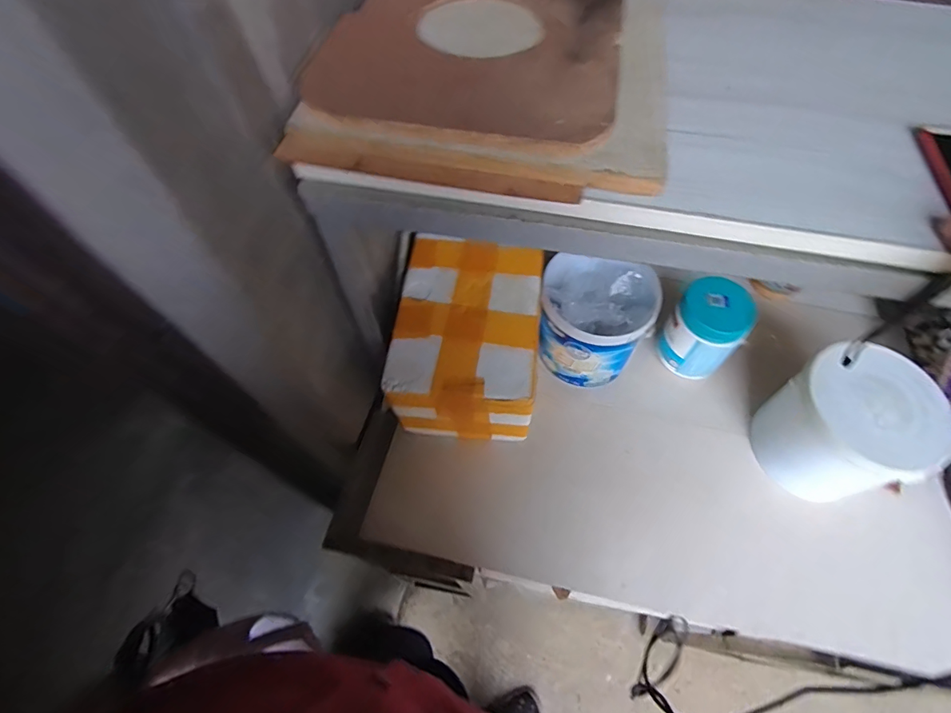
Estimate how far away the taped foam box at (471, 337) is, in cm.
64.1
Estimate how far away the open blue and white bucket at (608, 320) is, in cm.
68.0
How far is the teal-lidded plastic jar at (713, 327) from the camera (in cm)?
67.1
